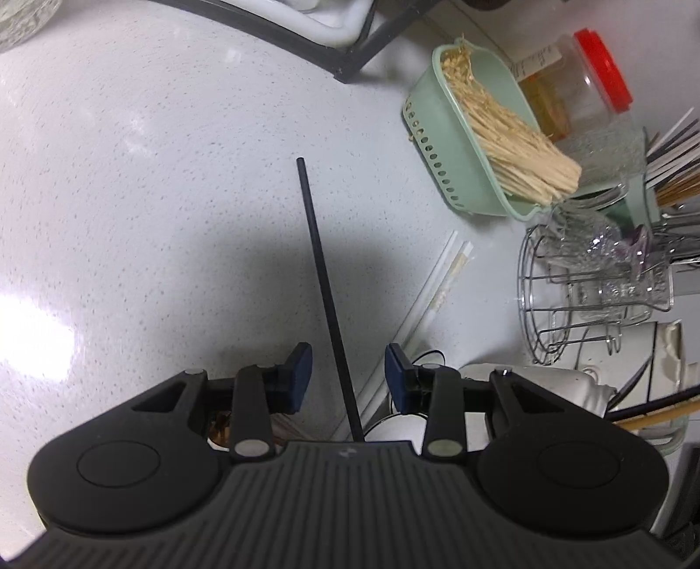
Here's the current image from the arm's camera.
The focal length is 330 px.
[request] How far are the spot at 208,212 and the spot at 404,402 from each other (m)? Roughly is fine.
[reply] 0.13 m.
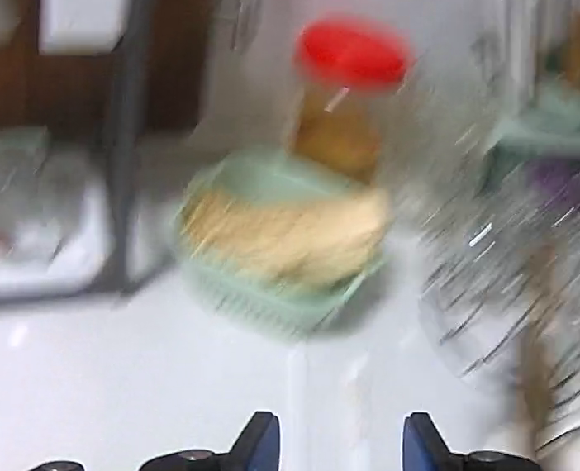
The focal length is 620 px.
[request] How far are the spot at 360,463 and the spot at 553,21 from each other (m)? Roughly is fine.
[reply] 0.46 m.
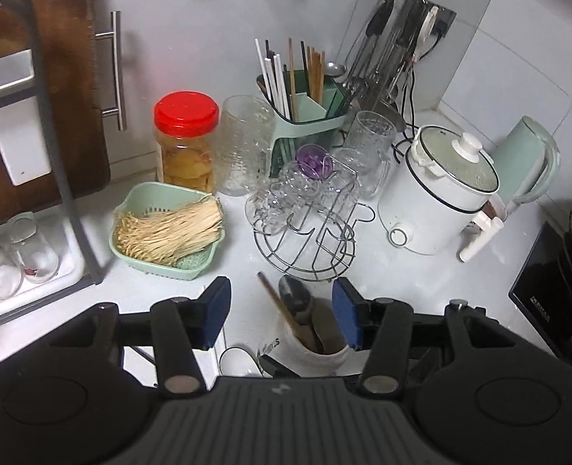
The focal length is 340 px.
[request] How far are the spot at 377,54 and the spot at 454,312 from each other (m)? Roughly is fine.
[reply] 0.62 m.
